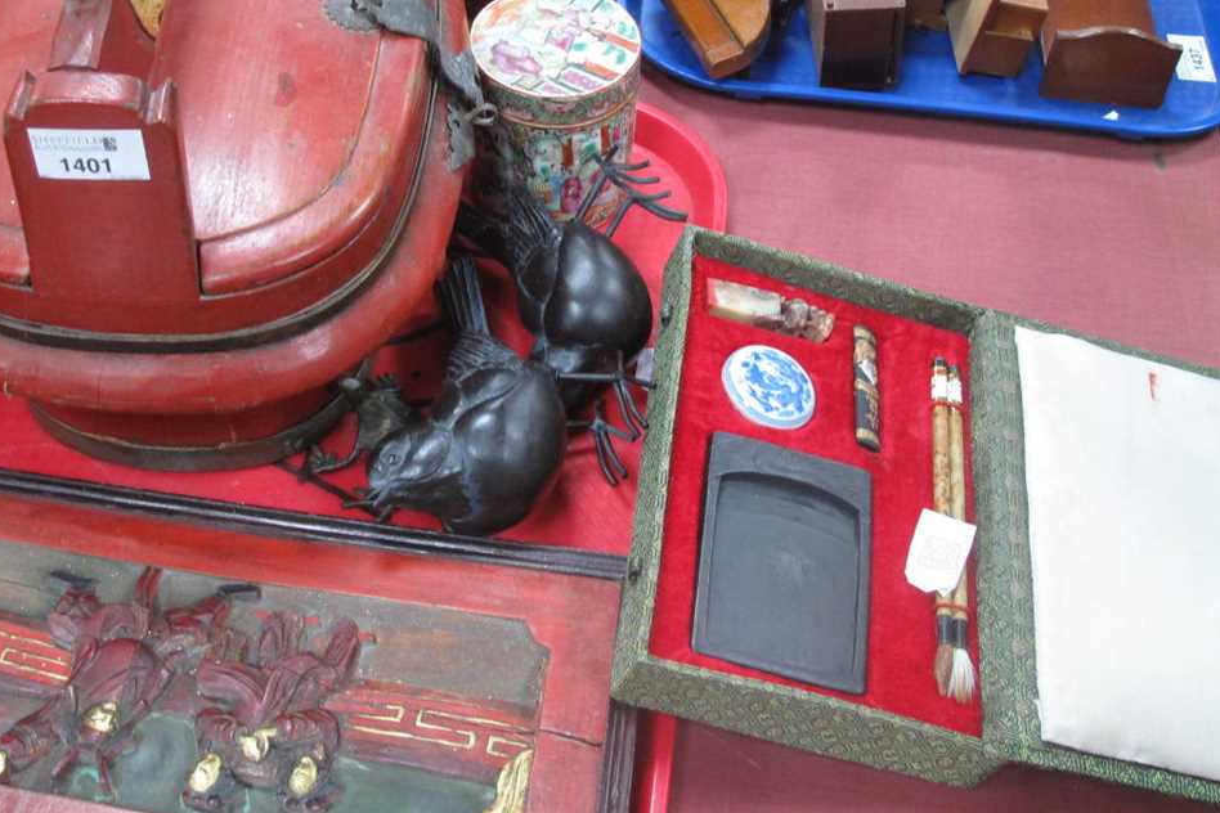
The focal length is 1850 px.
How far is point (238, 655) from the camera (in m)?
0.740
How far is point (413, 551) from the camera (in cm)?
77.2
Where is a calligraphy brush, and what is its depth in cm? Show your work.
Location: (960, 602)
Edges: (956, 371), (956, 699)
Apparent span = 699 - 371 = 328 px
Physical span ≈ 13.1 cm
Depth = focal length × physical span / apparent span = 1850 × 13.1 / 328 = 73.9 cm
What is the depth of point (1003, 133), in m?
1.024
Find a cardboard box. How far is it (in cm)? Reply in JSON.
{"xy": [996, 569], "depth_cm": 75.3}
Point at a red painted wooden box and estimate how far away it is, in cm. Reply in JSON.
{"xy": [178, 85], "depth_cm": 73.8}
